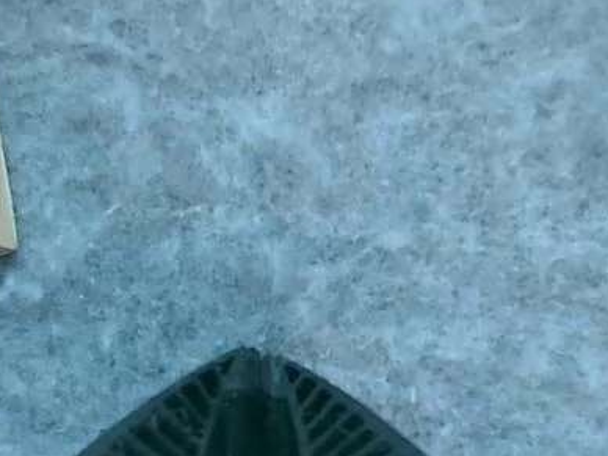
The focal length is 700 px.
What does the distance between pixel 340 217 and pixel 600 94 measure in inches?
2.18

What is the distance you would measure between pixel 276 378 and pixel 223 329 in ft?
0.077

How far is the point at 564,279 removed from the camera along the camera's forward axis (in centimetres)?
13.2

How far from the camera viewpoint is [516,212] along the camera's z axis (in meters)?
0.135

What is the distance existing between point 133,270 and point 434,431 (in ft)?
0.219

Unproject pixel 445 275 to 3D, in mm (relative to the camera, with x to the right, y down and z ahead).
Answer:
(27, 9, 135)

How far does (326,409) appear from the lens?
0.357ft

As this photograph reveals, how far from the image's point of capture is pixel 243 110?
14.5 centimetres

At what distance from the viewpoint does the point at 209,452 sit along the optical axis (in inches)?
4.01

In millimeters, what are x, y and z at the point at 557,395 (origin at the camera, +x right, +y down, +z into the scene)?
(46, 31, 130)

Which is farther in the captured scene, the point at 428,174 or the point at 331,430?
the point at 428,174

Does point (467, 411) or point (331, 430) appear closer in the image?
point (331, 430)

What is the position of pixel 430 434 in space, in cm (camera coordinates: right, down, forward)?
(2.3, 3.8, 13.1)

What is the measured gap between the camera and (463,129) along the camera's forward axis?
0.455ft

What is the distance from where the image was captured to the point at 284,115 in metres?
0.144

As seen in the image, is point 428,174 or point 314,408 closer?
point 314,408

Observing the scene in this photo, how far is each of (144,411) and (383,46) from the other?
84 millimetres

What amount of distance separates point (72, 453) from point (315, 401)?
2.24 inches

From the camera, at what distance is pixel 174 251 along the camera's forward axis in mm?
143

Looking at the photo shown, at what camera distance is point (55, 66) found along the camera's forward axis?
0.152 metres
